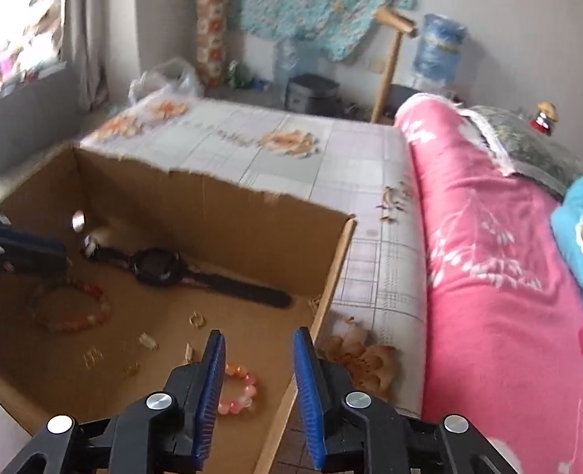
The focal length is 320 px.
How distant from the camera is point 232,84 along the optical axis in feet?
6.169

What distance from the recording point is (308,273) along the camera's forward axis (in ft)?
0.939

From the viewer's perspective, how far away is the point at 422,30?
1468mm

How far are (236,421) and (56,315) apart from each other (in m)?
0.203

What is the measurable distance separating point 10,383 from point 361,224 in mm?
416

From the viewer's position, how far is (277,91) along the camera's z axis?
72.30 inches

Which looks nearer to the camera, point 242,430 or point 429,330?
point 242,430

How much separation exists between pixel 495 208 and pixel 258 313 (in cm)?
39.2

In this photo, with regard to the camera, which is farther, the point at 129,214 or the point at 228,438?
the point at 129,214

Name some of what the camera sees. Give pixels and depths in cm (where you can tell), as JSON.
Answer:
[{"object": "watch", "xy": [157, 268], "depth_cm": 29.4}, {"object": "pink-orange bracelet", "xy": [239, 388]}]

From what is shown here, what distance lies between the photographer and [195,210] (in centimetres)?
28.4

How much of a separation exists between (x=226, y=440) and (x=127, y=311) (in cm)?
15.0

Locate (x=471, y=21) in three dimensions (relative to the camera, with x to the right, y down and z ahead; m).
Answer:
(1.068, -1.257, 1.343)

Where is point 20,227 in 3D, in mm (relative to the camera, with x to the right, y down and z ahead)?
(-257, -15, 230)

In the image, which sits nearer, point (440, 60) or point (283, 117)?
point (283, 117)

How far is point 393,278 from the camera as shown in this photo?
0.327 meters

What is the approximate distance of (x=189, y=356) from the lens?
247 mm

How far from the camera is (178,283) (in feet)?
0.983
